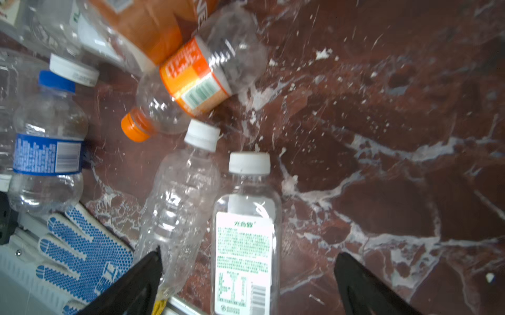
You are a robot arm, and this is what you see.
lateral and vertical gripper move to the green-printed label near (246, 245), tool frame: right by 0.2 centimetres and down by 5.4 centimetres
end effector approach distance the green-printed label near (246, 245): 5.1 centimetres
